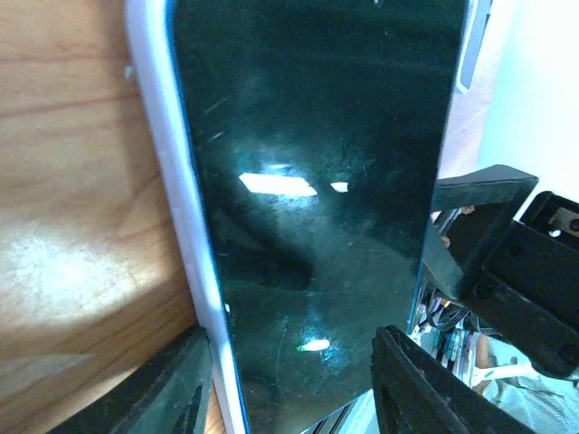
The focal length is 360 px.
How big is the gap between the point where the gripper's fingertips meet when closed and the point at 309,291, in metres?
0.017

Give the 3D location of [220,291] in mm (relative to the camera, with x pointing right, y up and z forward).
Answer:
(-16, -18, 85)

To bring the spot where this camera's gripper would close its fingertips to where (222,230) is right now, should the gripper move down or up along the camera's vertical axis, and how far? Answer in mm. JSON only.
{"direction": "up", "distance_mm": 32}

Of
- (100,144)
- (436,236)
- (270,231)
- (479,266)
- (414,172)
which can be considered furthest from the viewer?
(479,266)

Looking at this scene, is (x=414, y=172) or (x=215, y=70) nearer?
(x=215, y=70)

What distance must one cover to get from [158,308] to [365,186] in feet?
0.203

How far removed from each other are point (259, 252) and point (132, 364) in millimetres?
38

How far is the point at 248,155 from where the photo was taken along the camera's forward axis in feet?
0.243

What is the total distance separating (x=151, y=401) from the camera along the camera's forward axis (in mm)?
60

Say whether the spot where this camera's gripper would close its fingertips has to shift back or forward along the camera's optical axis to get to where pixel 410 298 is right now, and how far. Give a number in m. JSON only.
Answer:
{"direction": "forward", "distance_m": 0.045}

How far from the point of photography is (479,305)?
0.165m

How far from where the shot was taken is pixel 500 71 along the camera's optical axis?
0.577 m

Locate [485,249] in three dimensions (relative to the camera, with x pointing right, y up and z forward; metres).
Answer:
(0.091, -0.014, 0.160)

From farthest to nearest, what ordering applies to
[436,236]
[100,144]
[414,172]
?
[436,236] → [414,172] → [100,144]

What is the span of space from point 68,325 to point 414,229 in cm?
10.2

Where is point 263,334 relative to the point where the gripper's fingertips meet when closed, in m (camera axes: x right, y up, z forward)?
(-0.008, 0.002, 0.004)

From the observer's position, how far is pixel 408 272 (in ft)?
0.428

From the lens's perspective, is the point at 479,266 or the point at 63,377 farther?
the point at 479,266

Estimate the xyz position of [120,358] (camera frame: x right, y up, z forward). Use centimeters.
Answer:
(-3.6, -3.0, 7.6)

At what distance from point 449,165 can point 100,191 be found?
0.385m

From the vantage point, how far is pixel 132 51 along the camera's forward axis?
60mm

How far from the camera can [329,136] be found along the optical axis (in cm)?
8.4

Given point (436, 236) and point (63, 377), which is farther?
point (436, 236)

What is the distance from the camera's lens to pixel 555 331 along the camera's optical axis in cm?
14.1

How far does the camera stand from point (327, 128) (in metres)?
0.083

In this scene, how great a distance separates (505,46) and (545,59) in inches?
2.44
